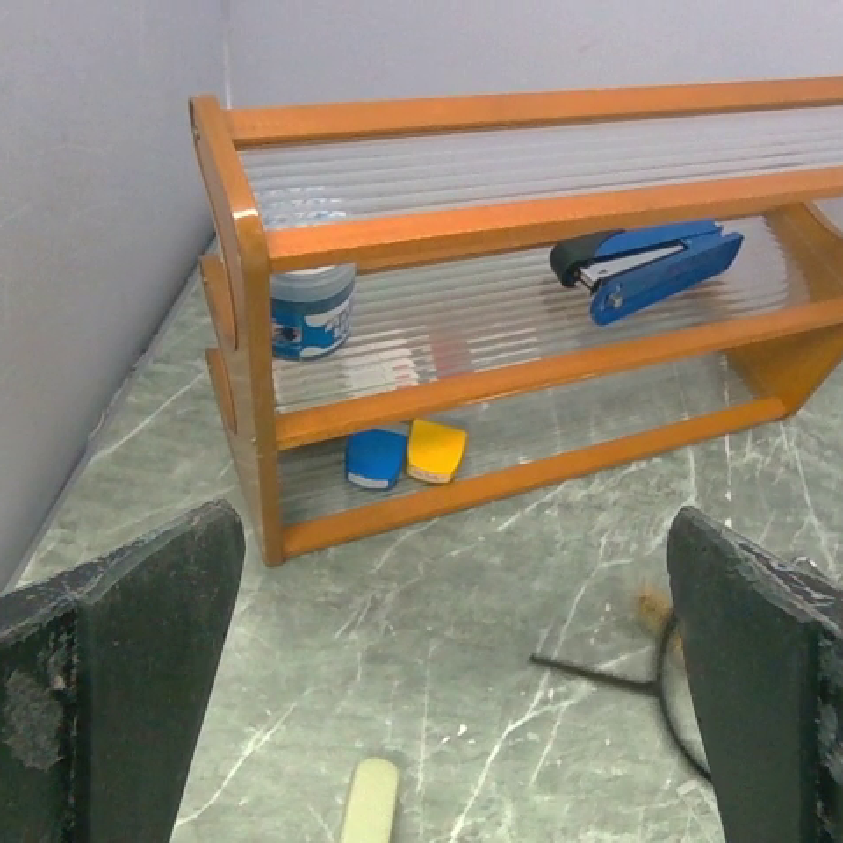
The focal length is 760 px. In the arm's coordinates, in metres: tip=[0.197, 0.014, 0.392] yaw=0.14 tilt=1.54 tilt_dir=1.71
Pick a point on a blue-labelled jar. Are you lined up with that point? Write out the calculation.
Blue-labelled jar: at (311, 313)
Going straight down, the gripper lands at: (339, 839)
Gap right in the picture ≈ -0.057 m
Gap up in the picture ≈ 0.235 m
Picture right, in the arm's axes = (cos(yaw), sin(yaw)) = (cos(0.14), sin(0.14)) = (0.990, 0.140)
Picture up, in the arm's axes = (-sin(yaw), cos(yaw)) = (-0.140, 0.990)
Move = gap right × picture right + gap up × picture up = -0.057 × (0.990, 0.140) + 0.235 × (-0.140, 0.990) = (-0.089, 0.225) m
Goal = tip + move = (0.197, 0.014) + (-0.089, 0.225) = (0.108, 0.239) m
Distance to move = √((-0.089)² + 0.225²) = 0.242 m
Lined up (within 0.02 m)? 0.242 ≥ 0.02, so no
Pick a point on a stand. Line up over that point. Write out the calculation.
Stand: at (612, 673)
Going straight down, the gripper lands at: (339, 839)
Gap right in the picture ≈ 0.180 m
Gap up in the picture ≈ 0.114 m
Picture right, in the arm's axes = (cos(yaw), sin(yaw)) = (cos(0.14), sin(0.14)) = (0.990, 0.140)
Picture up, in the arm's axes = (-sin(yaw), cos(yaw)) = (-0.140, 0.990)
Move = gap right × picture right + gap up × picture up = 0.180 × (0.990, 0.140) + 0.114 × (-0.140, 0.990) = (0.162, 0.138) m
Goal = tip + move = (0.197, 0.014) + (0.162, 0.138) = (0.359, 0.152) m
Distance to move = √(0.162² + 0.138²) = 0.213 m
Lined up already (within 0.02 m)? 0.213 ≥ 0.02, so no
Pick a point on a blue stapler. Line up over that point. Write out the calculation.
Blue stapler: at (647, 267)
Going straight down, the gripper lands at: (339, 839)
Gap right in the picture ≈ 0.160 m
Gap up in the picture ≈ 0.336 m
Picture right, in the arm's axes = (cos(yaw), sin(yaw)) = (cos(0.14), sin(0.14)) = (0.990, 0.140)
Picture up, in the arm's axes = (-sin(yaw), cos(yaw)) = (-0.140, 0.990)
Move = gap right × picture right + gap up × picture up = 0.160 × (0.990, 0.140) + 0.336 × (-0.140, 0.990) = (0.111, 0.355) m
Goal = tip + move = (0.197, 0.014) + (0.111, 0.355) = (0.308, 0.369) m
Distance to move = √(0.111² + 0.355²) = 0.372 m
Lined up already (within 0.02 m)? 0.372 ≥ 0.02, so no
